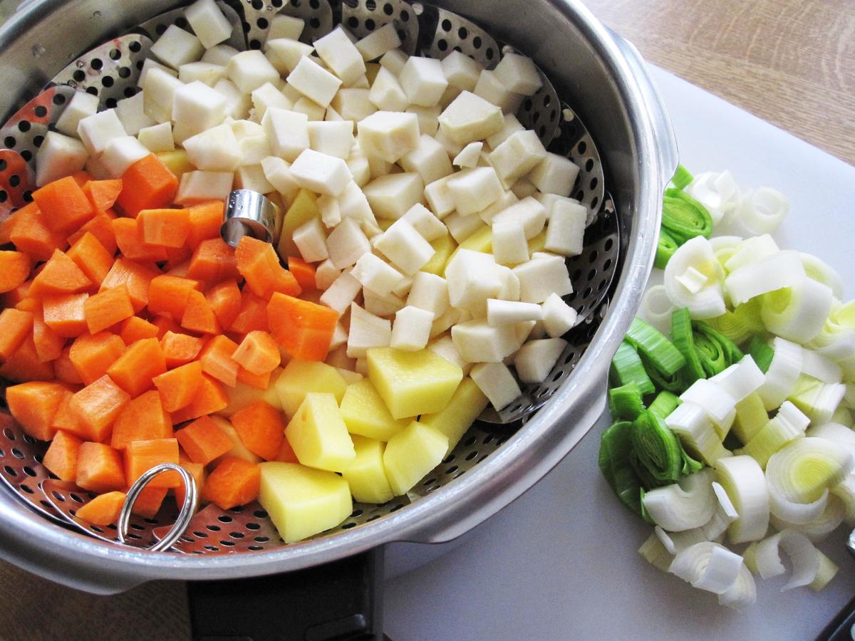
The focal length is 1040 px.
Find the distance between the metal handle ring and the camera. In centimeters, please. I'd say 30.5 cm.
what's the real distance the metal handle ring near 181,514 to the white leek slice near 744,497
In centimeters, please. About 19.0 cm.
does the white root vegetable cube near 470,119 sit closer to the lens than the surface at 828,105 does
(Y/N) Y
